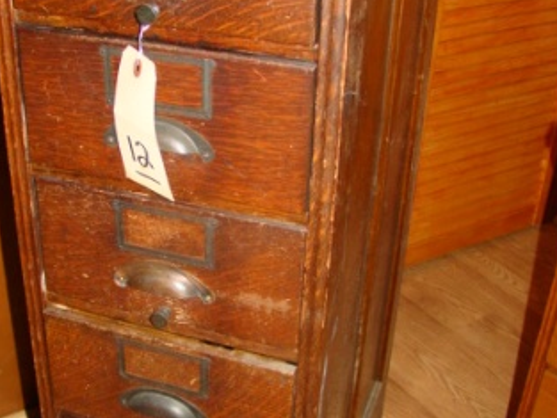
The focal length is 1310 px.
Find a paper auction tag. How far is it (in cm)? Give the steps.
Position in the image: (139, 123)
Edge pixels: (129, 47), (150, 189)
Size in pixels = √((150 - 129)² + (189 - 47)²) = 144 px
Real size ≈ 12.4 cm
Depth = focal length · real size / size in pixels = 1310 · 12.4 / 144 = 112.8 cm
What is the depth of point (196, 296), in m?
1.203
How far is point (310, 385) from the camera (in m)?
1.201
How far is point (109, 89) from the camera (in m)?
1.135
